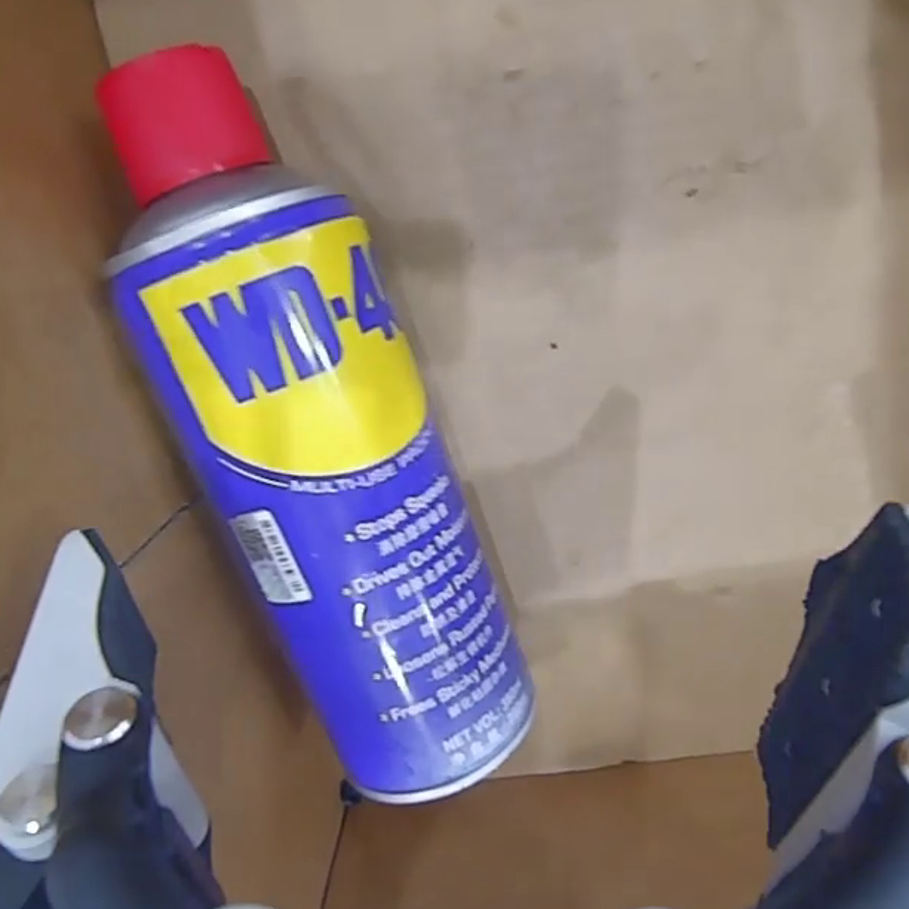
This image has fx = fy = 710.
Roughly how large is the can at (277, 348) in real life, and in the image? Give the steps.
Physical size ≈ 19.4 cm
Opposite edges: (142, 59), (479, 779)
Apparent size = √((479 − 142)² + (779 − 59)²) = 795 px
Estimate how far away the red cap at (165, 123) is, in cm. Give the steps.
Physical size ≈ 3.1 cm
Opposite edges: (115, 143), (245, 93)
Apparent size = √((245 − 115)² + (143 − 93)²) = 139 px
Depth = focal length × physical size / apparent size = 710 × 3.1 / 139 = 15.8 cm
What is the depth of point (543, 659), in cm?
25.5
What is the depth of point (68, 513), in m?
0.146
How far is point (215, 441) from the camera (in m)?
0.162
